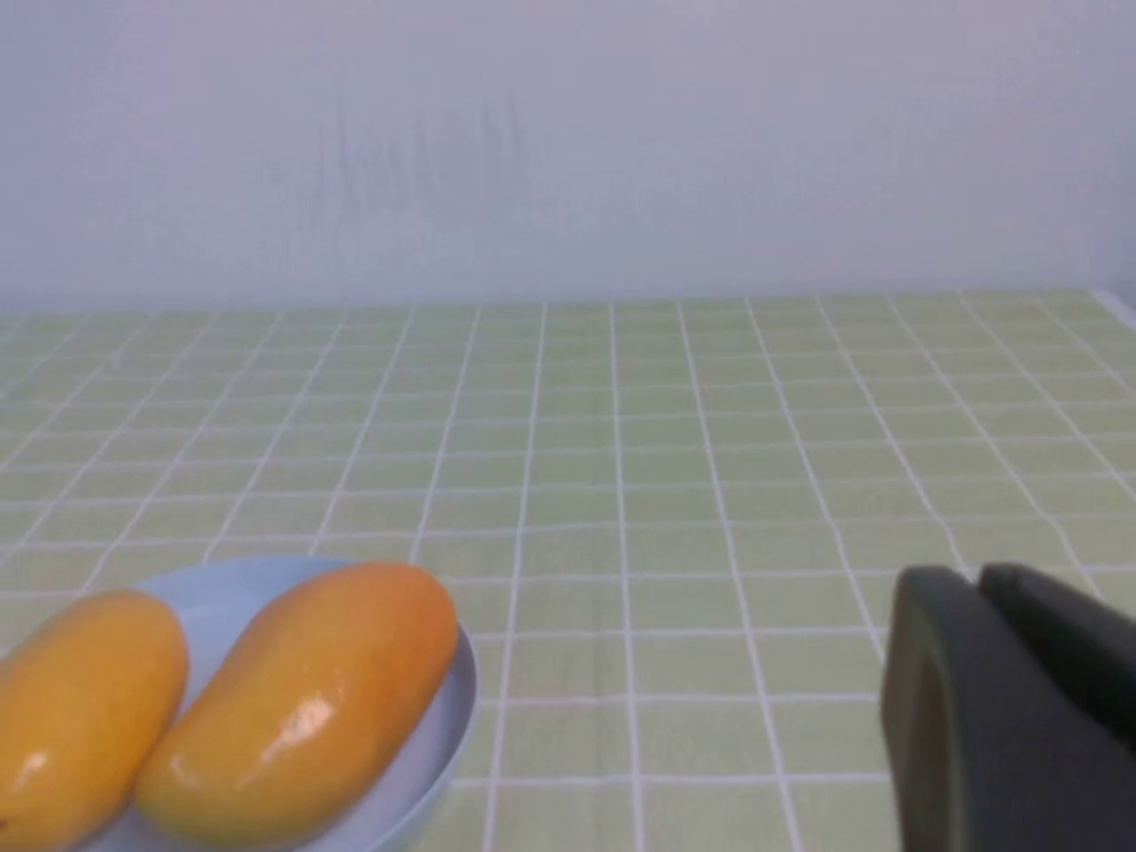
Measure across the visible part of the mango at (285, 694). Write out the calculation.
True size ≈ 6.2 cm
Endpoints: (229, 652), (384, 768)
Size in pixels = √((384 - 229)² + (768 - 652)²) = 194 px
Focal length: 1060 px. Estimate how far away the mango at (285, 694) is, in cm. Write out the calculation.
Distance from the camera = focal length × true size / size in pixels = 1060 × 6.2 / 194 = 33.9 cm
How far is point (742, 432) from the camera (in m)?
0.57
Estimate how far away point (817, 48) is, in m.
0.67
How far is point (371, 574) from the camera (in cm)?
37.1
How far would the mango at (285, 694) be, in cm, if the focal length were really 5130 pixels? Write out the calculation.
Distance from the camera = focal length × true size / size in pixels = 5130 × 6.2 / 194 = 163.9 cm
